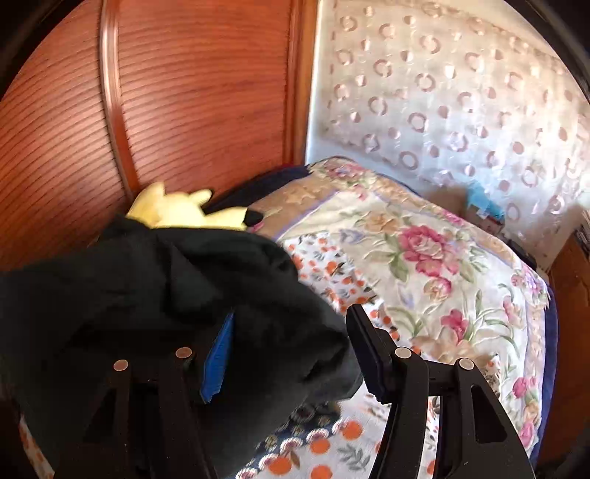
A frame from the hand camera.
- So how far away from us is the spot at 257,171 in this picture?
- about 931 mm
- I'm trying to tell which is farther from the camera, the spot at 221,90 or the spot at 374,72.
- the spot at 374,72
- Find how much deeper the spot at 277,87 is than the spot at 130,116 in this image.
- about 334 mm
